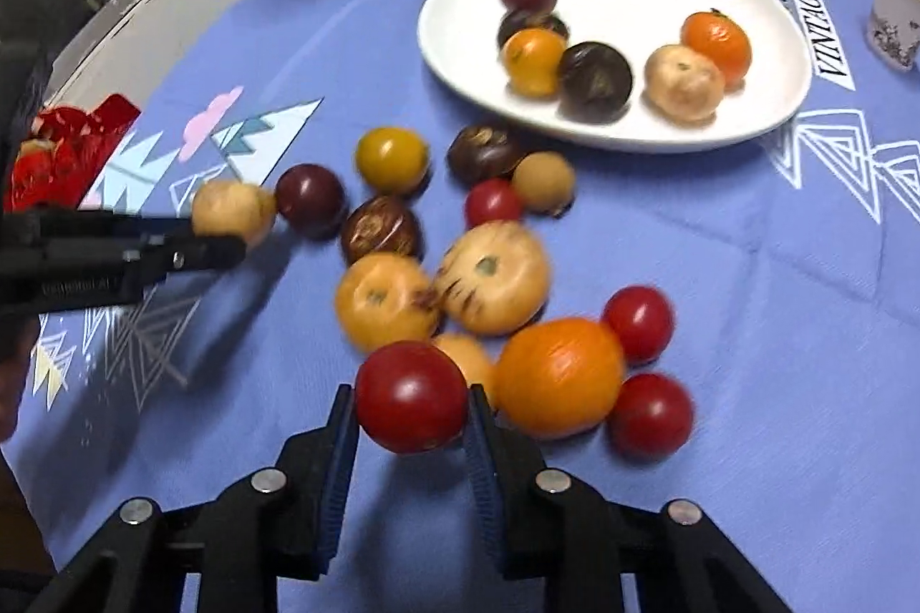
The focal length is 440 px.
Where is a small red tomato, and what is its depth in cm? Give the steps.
Position in the image: (409, 388)
Endpoints: (355, 397), (467, 397)
Apparent size = 467 - 355 = 112 px
Actual size ~ 2.9 cm
Depth = focal length * actual size / apparent size = 440 * 2.9 / 112 = 11.4 cm
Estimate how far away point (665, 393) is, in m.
0.131
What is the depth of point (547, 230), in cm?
19.8
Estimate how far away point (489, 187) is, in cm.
19.1
